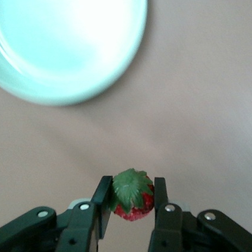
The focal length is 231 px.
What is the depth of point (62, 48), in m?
0.250
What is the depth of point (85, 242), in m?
0.085
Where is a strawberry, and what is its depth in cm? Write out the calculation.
Position in the image: (131, 194)
Edges: (129, 220), (135, 169)
Span in the image = √((135 - 129)² + (220 - 169)²) = 51 px
Actual span ≈ 3.2 cm
Depth = focal length × actual span / span in the image = 231 × 3.2 / 51 = 14.5 cm
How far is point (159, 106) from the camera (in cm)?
25.6
